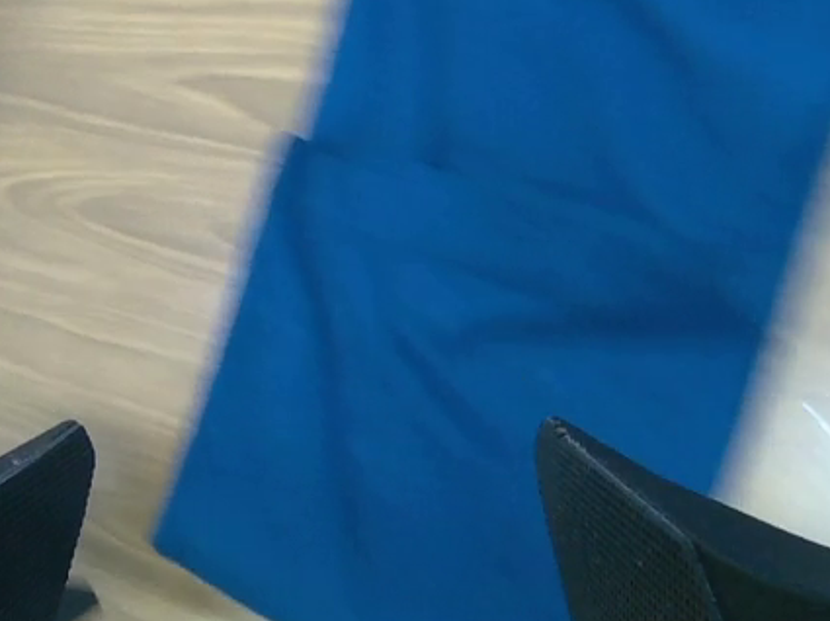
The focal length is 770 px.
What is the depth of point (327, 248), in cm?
34.0
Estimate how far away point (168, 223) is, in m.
0.39
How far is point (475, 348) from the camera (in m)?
0.31
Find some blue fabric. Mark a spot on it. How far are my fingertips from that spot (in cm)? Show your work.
Where the fingertips would meet: at (307, 439), depth ~ 14.9 cm
Blue fabric: at (536, 211), depth ~ 30.4 cm
Ahead = object depth - fingertip depth = 30.4 - 14.9 = 15.5 cm
Right of the fingertips ~ 8.4 cm
Down from the fingertips ~ -7.0 cm
Distance = sqrt(ahead**2 + right**2 + down**2) = sqrt(15.5**2 + 8.4**2 + (-7.0)**2) = 19.0 cm
